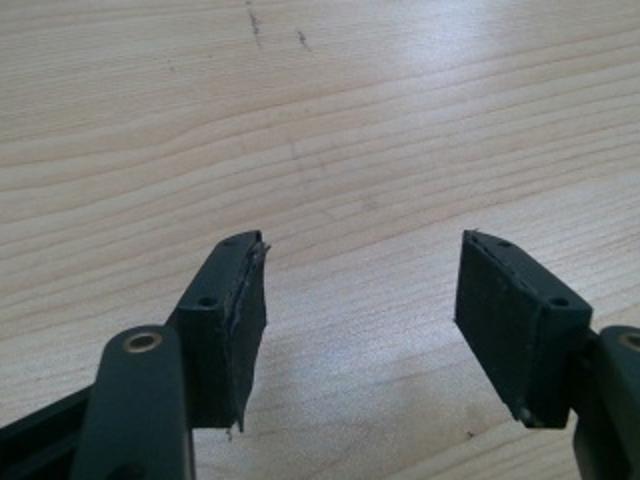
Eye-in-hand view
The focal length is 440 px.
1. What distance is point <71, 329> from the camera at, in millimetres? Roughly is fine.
About 133 mm.
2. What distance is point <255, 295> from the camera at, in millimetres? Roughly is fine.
About 90 mm.
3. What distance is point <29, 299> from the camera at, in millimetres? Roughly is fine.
About 138 mm.
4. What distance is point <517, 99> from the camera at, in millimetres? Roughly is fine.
About 189 mm.
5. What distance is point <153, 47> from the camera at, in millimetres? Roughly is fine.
About 203 mm.
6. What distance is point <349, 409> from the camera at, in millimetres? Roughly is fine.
About 123 mm.
